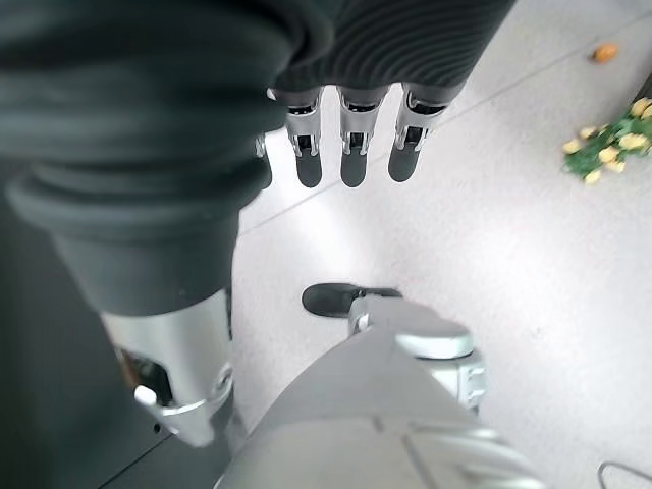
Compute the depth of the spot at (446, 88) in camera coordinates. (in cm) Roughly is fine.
Around 10 cm.
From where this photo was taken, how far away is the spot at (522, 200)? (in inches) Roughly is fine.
Around 22 in.
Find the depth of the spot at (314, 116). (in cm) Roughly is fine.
Close to 15 cm.
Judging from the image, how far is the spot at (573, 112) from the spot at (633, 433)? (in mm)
Just about 517 mm.
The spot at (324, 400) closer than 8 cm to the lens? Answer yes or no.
no
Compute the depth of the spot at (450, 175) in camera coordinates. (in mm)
It's about 576 mm away.
